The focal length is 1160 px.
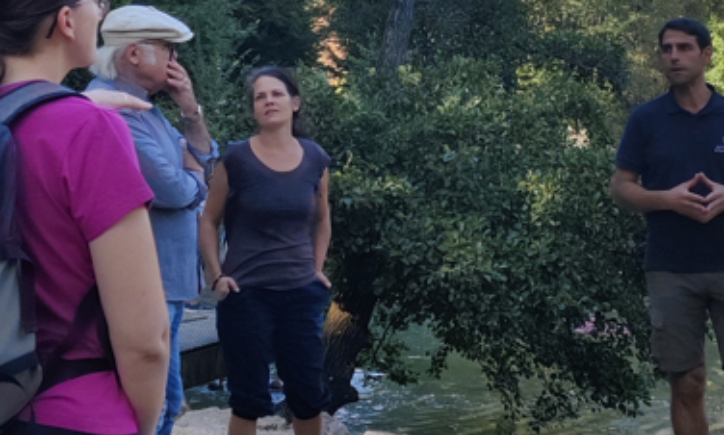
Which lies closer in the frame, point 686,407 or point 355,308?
point 686,407

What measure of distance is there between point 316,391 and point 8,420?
3.05 metres

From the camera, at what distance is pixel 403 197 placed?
380 inches

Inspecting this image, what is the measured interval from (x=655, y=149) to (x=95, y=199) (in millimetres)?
3212

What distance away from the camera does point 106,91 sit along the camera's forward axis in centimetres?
382

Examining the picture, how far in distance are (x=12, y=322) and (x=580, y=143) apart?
11932 mm

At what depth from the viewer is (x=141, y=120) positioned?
13.7ft

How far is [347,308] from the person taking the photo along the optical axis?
1079cm

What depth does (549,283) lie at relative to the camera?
31.5 ft

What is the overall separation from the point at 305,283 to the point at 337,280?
18.0 ft

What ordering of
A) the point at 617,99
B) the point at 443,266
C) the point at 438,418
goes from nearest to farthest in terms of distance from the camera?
the point at 443,266 < the point at 438,418 < the point at 617,99

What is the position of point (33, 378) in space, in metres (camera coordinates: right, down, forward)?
(-0.52, 0.26, 1.92)

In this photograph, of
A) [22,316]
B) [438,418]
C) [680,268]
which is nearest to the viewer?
[22,316]

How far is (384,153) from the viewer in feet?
33.0

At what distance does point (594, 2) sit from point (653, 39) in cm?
263

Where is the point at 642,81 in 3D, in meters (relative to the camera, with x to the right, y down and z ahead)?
(7.14, -3.48, 29.10)

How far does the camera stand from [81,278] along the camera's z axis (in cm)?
201

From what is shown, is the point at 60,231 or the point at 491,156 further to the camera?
the point at 491,156

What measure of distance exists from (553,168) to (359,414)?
11.7 ft

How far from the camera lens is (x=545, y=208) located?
974 cm

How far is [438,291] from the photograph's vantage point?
965 centimetres

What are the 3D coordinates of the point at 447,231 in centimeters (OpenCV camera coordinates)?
(70, 12, 939)

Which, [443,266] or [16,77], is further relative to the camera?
[443,266]
